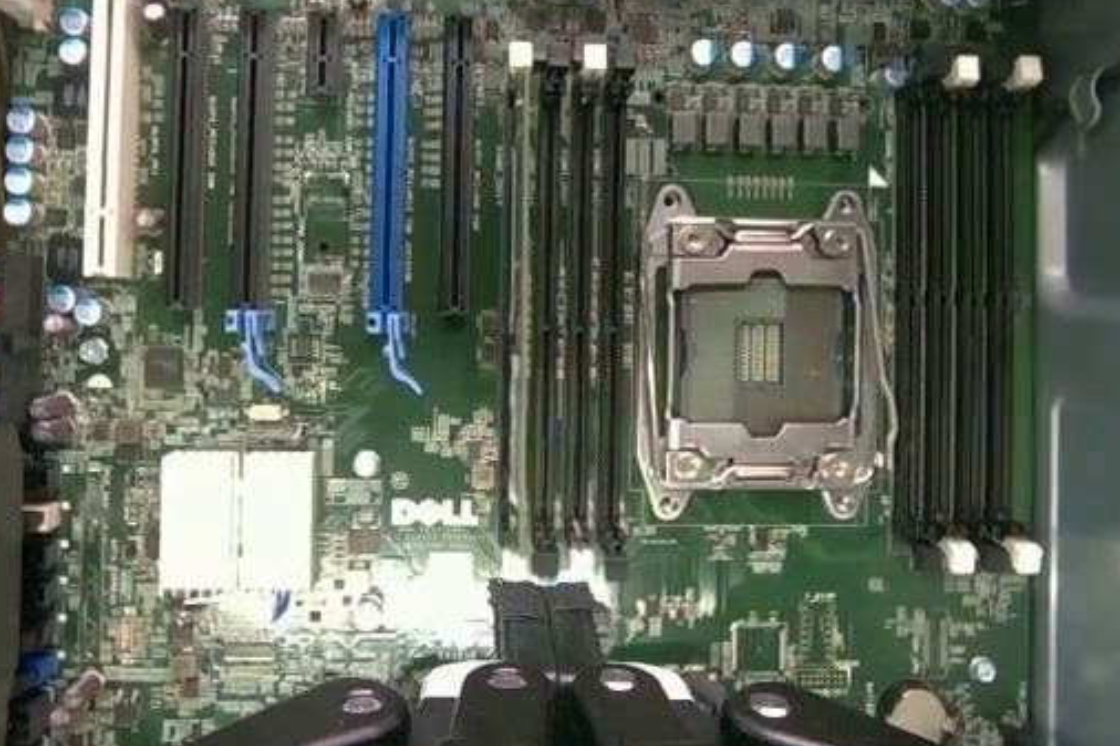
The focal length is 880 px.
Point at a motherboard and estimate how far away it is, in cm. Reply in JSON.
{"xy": [530, 231], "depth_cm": 26.9}
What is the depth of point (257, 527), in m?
0.255
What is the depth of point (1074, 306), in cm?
26.7
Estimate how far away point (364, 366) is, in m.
0.267
